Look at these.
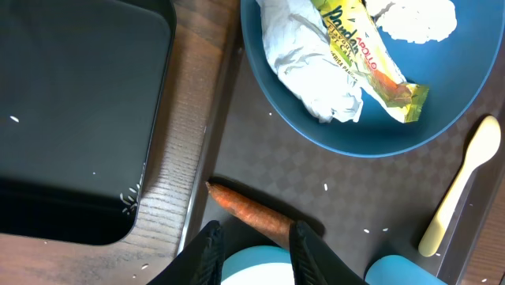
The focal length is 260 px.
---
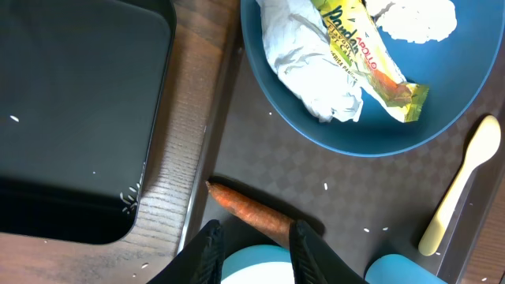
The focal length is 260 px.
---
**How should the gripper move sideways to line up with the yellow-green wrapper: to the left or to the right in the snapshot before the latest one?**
Right

